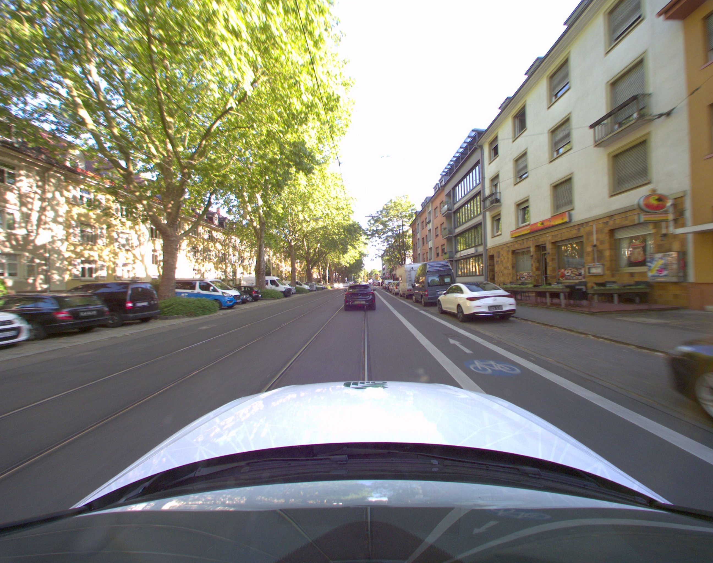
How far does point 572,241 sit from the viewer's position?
14145 mm

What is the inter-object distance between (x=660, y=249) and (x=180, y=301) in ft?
68.7

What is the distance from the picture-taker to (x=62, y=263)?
19.8 metres

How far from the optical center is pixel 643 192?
1026 centimetres

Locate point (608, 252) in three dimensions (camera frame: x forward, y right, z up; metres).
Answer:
(11.75, 10.88, 1.19)

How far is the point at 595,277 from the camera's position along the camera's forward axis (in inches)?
491

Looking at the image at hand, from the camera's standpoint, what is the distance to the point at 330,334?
25.3 ft

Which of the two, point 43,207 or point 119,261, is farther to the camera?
point 119,261

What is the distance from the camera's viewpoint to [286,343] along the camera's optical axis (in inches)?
265

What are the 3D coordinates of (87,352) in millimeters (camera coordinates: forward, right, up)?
(6786, -6969, -1823)

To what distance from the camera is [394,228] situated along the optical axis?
51.9 meters

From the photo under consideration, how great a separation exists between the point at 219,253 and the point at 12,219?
2413 cm

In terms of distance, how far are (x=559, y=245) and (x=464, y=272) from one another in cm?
1430

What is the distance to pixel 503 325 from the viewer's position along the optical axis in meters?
8.71

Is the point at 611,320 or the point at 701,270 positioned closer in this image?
the point at 611,320

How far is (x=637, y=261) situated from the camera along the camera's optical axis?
12.7 m

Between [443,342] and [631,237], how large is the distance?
1092cm

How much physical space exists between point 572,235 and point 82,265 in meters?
34.4

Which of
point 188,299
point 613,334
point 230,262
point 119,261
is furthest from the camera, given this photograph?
point 230,262

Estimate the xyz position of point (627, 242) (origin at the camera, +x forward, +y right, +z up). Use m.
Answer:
(12.69, 12.66, 1.76)

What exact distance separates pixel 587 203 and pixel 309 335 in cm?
1439

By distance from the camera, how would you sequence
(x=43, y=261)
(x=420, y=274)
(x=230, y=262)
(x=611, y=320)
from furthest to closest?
(x=230, y=262) → (x=43, y=261) → (x=420, y=274) → (x=611, y=320)

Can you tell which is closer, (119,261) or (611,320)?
(611,320)
